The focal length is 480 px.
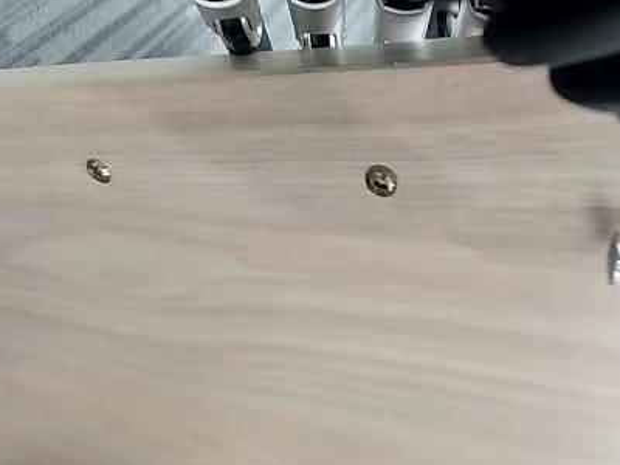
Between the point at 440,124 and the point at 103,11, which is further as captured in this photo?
the point at 103,11

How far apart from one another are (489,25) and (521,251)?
9.0 cm

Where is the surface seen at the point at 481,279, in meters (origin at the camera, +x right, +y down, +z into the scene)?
(0.054, 0.015, 0.150)

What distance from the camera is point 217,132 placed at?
0.511 ft

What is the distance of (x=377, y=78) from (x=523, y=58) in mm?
63

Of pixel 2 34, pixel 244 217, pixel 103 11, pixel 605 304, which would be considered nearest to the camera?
pixel 605 304

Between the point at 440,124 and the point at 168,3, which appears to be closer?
the point at 440,124

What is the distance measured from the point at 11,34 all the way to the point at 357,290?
2.565ft

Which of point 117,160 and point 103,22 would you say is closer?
point 117,160

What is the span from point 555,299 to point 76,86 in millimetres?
167

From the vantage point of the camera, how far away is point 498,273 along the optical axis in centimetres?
14.5

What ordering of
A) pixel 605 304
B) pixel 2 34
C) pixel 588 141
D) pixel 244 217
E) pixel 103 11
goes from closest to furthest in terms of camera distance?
pixel 588 141 → pixel 605 304 → pixel 244 217 → pixel 2 34 → pixel 103 11

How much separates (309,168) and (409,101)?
0.041m

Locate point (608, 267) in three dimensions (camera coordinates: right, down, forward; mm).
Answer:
(80, 9, 125)

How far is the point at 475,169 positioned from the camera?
0.412 feet

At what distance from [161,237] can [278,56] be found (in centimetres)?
10.0

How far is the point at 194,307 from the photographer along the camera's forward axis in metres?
0.223

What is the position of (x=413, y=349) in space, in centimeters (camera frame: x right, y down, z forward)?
(4.1, 4.6, 18.9)

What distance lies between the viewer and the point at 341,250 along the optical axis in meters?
0.168

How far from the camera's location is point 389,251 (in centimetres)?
15.9

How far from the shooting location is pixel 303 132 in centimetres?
14.2

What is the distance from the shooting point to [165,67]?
154mm

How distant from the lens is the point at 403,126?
126 mm
